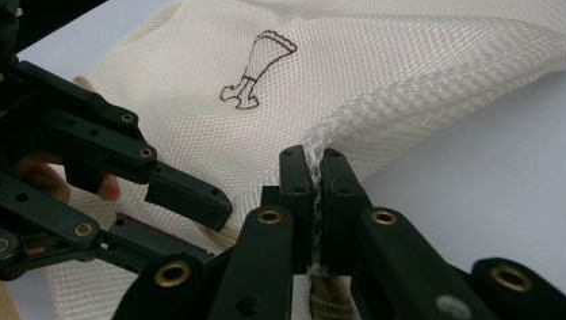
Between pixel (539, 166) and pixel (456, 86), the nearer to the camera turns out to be pixel (456, 86).
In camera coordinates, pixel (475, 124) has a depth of 18.4 centimetres.
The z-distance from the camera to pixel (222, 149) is 22.0 centimetres.
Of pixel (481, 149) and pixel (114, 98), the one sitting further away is pixel (114, 98).
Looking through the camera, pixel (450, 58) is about 17.4 centimetres away.
